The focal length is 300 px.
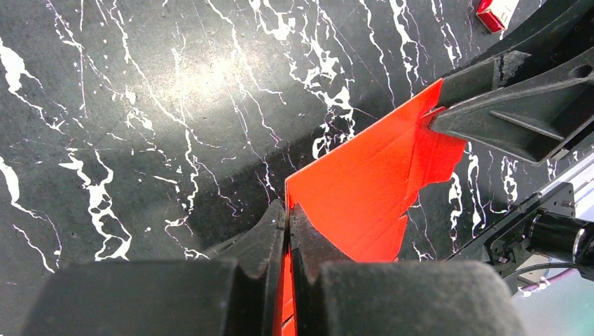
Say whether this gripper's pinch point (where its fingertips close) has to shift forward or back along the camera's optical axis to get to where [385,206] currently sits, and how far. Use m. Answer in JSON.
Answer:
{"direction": "forward", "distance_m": 0.089}

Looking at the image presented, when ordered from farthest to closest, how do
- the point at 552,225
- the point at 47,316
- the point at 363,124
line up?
the point at 552,225
the point at 363,124
the point at 47,316

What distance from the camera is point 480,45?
359mm

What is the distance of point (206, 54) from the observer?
0.24 metres

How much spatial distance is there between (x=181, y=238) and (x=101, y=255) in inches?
2.26

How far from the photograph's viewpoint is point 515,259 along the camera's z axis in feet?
1.42

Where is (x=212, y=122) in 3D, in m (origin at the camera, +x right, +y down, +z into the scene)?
(-0.064, -0.039, 0.246)

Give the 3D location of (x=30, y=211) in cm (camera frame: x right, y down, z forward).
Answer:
(-17.9, 2.8, 20.5)

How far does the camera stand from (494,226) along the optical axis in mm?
416

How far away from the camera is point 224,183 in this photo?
0.26 meters

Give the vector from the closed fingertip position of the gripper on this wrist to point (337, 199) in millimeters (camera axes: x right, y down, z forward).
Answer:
(30, -1, 32)

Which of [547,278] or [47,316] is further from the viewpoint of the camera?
[547,278]

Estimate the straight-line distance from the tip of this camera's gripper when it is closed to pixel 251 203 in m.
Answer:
0.12

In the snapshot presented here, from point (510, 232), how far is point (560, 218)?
0.07m

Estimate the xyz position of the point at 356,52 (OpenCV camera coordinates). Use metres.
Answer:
(0.063, -0.115, 0.291)

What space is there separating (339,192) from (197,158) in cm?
12.5

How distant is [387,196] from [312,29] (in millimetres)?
161

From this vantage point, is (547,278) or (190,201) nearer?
(190,201)

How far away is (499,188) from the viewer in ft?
1.34

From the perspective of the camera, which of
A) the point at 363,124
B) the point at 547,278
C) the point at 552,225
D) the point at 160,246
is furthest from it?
the point at 547,278

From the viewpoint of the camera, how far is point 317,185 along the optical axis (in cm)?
16.1

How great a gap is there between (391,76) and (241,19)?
0.527 ft

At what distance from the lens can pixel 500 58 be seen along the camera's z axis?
209mm

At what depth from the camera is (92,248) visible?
0.22 meters

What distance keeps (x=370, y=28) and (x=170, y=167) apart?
0.23 metres

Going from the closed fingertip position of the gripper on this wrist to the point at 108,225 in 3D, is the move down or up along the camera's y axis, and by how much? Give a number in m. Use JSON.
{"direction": "down", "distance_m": 0.023}
